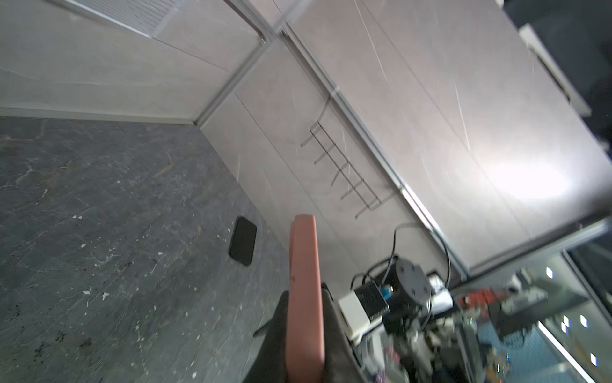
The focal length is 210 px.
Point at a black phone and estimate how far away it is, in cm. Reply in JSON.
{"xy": [245, 229], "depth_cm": 70.3}
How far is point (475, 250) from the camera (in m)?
0.701
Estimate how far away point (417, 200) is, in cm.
71.1
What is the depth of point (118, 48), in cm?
45.6
